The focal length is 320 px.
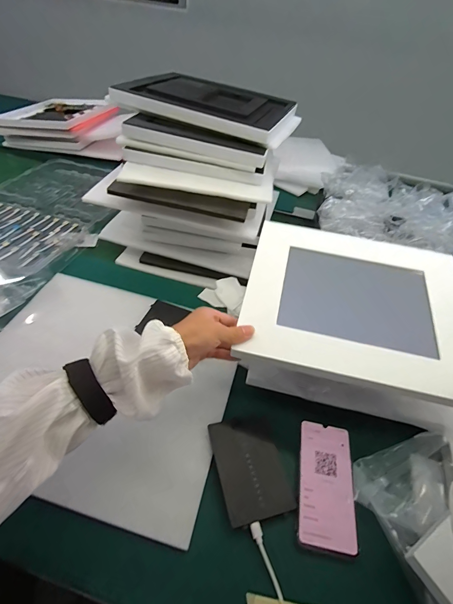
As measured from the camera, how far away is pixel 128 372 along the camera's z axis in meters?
0.291

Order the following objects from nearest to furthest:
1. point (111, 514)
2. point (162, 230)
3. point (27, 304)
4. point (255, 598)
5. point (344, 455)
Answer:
1. point (255, 598)
2. point (111, 514)
3. point (344, 455)
4. point (27, 304)
5. point (162, 230)

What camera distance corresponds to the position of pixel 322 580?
33.5 centimetres

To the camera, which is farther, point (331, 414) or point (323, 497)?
point (331, 414)

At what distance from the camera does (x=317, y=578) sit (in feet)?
1.105

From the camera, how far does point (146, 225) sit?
64.9cm

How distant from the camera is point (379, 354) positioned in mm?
388

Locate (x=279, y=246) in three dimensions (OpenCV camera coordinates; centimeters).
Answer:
(8.2, -8.7, 49.5)

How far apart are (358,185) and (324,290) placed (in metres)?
0.360

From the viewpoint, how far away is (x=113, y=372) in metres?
0.316

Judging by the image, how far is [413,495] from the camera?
1.260ft

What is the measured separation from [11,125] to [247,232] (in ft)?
2.752

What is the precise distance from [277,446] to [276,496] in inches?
2.38

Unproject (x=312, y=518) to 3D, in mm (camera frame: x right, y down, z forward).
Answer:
(100, 253, 370)

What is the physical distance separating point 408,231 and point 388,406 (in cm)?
40.0

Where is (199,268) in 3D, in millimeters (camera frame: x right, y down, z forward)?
(-57, -69, 657)

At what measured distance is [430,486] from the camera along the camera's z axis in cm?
39.2

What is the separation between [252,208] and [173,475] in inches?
17.77

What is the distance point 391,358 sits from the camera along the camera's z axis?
38.5 cm

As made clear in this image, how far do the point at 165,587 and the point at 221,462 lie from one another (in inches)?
5.09

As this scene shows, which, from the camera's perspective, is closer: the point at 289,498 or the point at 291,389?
the point at 289,498

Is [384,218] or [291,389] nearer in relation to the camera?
[291,389]

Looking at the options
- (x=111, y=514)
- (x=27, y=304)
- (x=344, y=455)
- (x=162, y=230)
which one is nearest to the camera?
(x=111, y=514)
